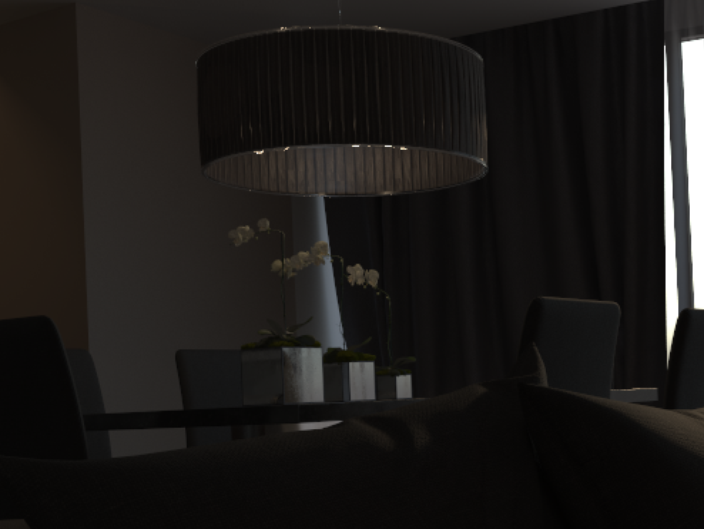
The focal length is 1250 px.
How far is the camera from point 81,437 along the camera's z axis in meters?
2.71

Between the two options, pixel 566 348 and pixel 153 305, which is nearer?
pixel 566 348

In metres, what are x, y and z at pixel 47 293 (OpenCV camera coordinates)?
(-1.28, 0.13, 5.78)

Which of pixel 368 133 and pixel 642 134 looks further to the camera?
pixel 642 134

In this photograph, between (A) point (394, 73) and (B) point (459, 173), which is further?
(B) point (459, 173)

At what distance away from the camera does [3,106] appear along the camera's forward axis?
6038 mm

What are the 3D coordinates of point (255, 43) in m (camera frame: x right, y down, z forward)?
(-0.23, -0.56, 3.39)

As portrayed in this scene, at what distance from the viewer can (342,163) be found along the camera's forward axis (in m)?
3.58

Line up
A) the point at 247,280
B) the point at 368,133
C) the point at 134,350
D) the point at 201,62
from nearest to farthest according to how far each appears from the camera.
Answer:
the point at 368,133 < the point at 201,62 < the point at 134,350 < the point at 247,280

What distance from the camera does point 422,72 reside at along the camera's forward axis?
133 inches

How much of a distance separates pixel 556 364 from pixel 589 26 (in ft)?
12.0

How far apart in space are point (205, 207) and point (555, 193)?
1.65m

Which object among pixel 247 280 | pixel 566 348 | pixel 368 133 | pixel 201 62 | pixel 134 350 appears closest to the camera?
pixel 566 348

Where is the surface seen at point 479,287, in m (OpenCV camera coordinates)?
(0.63, 0.11, 6.29)

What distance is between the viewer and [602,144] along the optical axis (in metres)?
5.95

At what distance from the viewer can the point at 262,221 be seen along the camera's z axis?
350 cm

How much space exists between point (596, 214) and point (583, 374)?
327 cm

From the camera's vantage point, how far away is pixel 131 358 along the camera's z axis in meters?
5.76

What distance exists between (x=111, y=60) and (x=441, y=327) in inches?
76.7

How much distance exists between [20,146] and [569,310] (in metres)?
3.80

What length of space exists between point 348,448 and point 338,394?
2.68 metres

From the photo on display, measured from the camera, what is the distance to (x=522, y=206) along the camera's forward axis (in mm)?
6218

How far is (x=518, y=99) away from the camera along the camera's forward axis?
20.6ft
